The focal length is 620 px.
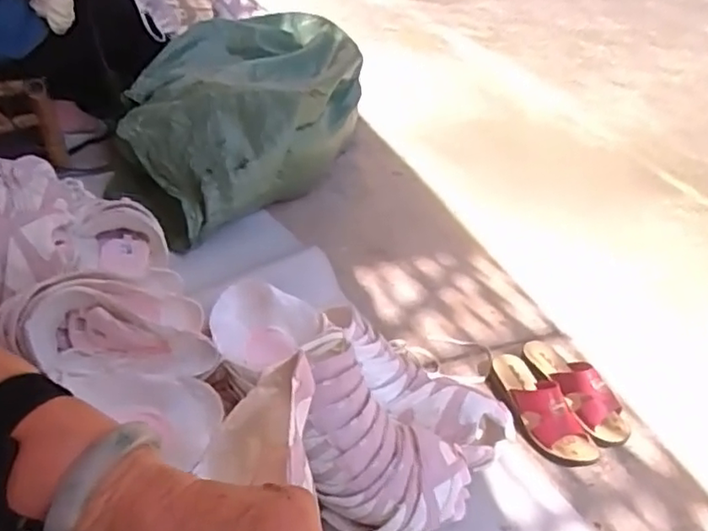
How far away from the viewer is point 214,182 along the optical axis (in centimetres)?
122.6

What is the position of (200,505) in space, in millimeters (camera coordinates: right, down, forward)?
(-61, 95, 245)

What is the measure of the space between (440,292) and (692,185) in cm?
98.0

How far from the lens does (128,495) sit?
243 mm

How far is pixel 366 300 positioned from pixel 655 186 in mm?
1025

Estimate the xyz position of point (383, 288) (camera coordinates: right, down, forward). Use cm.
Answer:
(5.9, 4.7, 125.2)

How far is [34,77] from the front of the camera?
130.6 cm

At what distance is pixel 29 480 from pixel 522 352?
974mm

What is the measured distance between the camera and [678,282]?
1529 mm

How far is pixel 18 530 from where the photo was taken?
26.9 cm

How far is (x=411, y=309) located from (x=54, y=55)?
91.0 cm

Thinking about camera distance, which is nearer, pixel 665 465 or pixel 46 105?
pixel 665 465

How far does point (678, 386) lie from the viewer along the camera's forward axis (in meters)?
1.477

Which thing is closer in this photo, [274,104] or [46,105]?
[274,104]

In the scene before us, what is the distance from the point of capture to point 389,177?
1.609 m

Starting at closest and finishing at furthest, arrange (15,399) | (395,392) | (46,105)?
(15,399)
(395,392)
(46,105)

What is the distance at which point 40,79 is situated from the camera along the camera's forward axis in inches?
51.95

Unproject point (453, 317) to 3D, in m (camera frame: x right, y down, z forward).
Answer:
(0.195, 0.102, 1.218)

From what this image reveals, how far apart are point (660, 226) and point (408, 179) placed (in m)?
0.684

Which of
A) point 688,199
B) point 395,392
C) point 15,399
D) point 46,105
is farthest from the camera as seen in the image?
point 688,199

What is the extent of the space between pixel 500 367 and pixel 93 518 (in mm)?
919

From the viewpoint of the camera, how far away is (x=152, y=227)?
1.153m

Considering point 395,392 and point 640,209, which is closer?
point 395,392
